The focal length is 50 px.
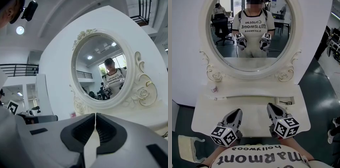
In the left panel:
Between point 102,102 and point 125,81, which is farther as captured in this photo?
point 102,102

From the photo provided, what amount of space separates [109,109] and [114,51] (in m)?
0.403

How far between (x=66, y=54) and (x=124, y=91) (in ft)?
2.201

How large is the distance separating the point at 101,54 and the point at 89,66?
0.142 meters

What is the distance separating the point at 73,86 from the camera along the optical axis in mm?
509

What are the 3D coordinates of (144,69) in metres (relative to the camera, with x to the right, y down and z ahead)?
(0.297, -0.082, 0.160)

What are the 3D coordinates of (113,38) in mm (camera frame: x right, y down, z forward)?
(176, -302, 256)

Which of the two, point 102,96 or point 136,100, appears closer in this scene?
point 136,100

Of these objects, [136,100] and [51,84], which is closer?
[136,100]

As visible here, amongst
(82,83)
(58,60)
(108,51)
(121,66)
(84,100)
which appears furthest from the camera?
(58,60)

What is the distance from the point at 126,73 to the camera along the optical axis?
230 mm

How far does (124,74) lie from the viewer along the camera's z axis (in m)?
0.242

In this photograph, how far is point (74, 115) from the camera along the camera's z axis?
41.0cm

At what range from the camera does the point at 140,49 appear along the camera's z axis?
16.4 cm

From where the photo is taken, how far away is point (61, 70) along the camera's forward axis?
25.61 inches

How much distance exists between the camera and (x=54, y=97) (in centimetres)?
88.9

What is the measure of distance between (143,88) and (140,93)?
0.099 ft

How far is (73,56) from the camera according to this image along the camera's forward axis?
52.5cm

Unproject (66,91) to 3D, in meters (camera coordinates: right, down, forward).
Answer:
(-0.207, 0.086, 0.617)

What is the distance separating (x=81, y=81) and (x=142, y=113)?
50.3 cm

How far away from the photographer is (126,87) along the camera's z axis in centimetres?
22.3

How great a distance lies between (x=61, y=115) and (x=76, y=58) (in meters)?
0.828

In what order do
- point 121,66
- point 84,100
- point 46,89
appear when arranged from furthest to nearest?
1. point 46,89
2. point 84,100
3. point 121,66
